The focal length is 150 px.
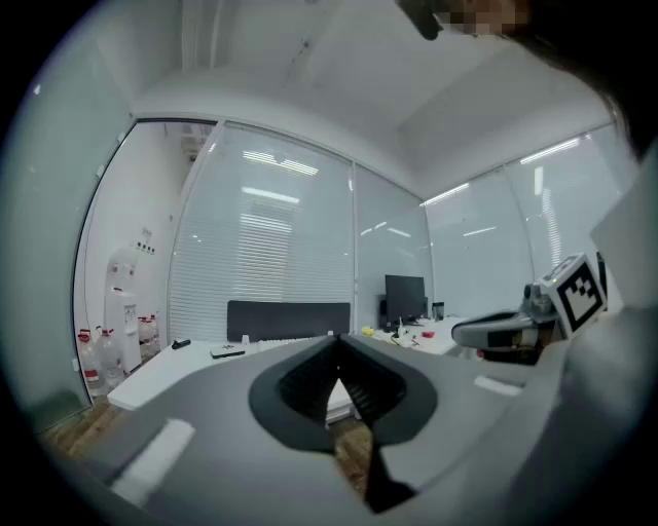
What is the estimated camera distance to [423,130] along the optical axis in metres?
1.83

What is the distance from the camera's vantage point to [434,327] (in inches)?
44.24

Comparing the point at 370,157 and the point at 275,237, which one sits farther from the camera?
the point at 370,157

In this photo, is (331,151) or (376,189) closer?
(331,151)

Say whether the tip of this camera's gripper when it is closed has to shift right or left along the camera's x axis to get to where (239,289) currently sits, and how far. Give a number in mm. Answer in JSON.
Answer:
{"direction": "left", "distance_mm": 526}

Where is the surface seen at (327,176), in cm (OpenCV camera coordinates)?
(-2.9, -72.3, 121.6)

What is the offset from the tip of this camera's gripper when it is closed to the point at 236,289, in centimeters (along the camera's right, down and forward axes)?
(-53.7, 10.5, 67.7)

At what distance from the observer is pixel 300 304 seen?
0.91 meters

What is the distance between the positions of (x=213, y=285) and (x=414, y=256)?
181.1 cm

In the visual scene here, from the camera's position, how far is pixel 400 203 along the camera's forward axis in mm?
1632

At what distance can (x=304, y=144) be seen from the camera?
1160 mm

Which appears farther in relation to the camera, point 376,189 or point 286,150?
point 376,189

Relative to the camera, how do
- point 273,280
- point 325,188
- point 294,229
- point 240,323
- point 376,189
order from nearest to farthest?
point 240,323 → point 273,280 → point 294,229 → point 325,188 → point 376,189

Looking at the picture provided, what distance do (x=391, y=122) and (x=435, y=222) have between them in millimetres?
1766

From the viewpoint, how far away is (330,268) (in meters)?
1.08

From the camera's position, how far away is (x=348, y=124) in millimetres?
1479

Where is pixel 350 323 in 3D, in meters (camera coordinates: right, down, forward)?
(0.138, 0.447, 1.063)

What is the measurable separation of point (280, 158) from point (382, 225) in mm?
1069

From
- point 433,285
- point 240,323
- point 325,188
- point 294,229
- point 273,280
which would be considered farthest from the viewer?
point 433,285

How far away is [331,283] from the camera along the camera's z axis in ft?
3.51

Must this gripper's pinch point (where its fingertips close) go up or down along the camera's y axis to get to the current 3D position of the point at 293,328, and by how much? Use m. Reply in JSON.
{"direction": "down", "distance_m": 0.348}

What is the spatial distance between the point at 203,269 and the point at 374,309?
48.45 inches

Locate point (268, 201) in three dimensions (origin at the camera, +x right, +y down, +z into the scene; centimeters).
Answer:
(-41.3, -39.6, 95.2)

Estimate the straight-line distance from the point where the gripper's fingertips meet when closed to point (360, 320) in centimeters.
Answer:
111.3

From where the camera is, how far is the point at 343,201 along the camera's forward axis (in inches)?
49.06

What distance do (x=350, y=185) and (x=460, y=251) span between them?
56.67 inches

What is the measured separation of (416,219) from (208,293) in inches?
84.27
